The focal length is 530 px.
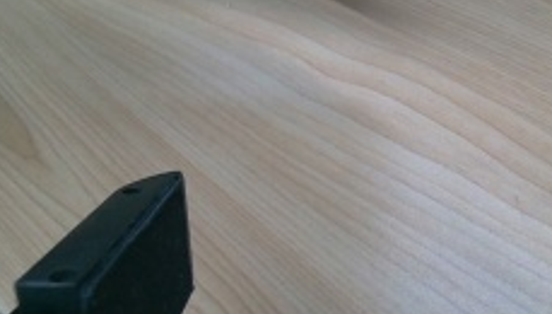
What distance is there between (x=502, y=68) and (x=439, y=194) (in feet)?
0.243

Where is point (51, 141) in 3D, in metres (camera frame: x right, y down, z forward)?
(-0.089, -0.006, 0.224)

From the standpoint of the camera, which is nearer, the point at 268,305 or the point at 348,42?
the point at 268,305

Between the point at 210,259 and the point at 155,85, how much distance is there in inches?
3.57

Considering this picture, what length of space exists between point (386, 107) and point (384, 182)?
0.038 metres

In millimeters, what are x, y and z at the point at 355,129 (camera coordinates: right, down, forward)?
(33, -11, 209)

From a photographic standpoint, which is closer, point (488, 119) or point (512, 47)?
point (488, 119)

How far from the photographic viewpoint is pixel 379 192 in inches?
7.49

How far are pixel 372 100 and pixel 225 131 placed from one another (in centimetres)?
6.2

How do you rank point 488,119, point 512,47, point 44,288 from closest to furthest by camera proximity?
point 44,288 → point 488,119 → point 512,47

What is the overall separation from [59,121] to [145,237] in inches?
6.52

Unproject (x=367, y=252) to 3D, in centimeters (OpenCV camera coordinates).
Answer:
(3.2, 3.2, 17.6)

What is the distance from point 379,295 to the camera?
0.546ft

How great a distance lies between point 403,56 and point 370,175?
2.63 inches

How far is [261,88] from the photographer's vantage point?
0.229 meters

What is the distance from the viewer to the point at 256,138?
0.697 feet

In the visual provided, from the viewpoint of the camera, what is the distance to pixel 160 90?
0.235 meters

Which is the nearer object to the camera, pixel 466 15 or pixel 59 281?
pixel 59 281

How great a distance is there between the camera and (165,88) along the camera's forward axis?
23.5 centimetres

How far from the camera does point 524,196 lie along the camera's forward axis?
181 millimetres

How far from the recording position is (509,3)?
246 mm

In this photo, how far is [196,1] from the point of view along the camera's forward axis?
0.890ft

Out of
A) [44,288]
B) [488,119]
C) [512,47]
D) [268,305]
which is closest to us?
[44,288]
